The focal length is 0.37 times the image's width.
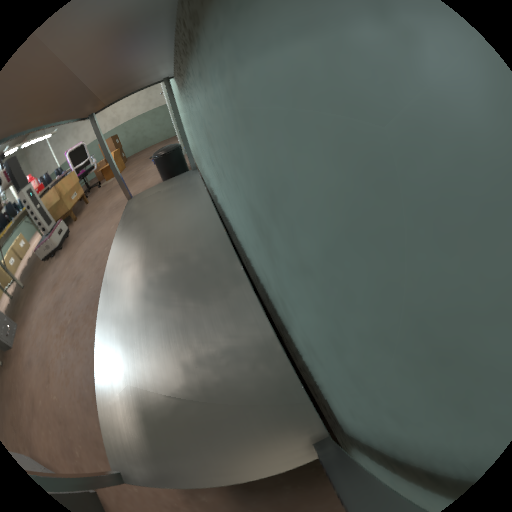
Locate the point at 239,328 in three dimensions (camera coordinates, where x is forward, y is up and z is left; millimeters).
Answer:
(401, -161, 37)

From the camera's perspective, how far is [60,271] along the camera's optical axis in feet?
3.46

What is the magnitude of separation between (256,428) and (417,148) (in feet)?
1.36

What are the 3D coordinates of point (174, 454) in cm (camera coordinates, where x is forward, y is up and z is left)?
(20.8, -40.6, 16.7)

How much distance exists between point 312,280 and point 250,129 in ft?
0.48

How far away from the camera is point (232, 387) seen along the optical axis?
31.3 centimetres

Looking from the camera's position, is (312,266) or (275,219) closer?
(312,266)

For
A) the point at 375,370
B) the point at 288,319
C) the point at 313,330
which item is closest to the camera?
the point at 375,370

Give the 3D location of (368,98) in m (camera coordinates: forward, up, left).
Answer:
(0.040, 0.052, -0.037)

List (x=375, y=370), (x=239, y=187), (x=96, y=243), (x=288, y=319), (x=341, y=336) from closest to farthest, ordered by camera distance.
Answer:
1. (x=375, y=370)
2. (x=341, y=336)
3. (x=239, y=187)
4. (x=288, y=319)
5. (x=96, y=243)

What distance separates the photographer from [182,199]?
867 millimetres

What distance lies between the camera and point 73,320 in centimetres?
69.7

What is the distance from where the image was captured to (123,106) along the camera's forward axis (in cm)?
326.1

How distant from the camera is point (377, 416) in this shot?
101mm

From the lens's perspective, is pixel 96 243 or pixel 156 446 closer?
pixel 156 446

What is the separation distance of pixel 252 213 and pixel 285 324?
0.25 metres

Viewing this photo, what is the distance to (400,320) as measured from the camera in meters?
0.07

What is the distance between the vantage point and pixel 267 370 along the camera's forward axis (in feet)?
1.08

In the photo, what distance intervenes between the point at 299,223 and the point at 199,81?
332 mm

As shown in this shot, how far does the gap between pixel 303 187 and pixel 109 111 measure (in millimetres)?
6614

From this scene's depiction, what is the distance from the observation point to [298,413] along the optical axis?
0.26 metres

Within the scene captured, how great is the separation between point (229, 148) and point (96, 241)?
1.62 metres

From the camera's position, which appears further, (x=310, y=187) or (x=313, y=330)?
(x=313, y=330)
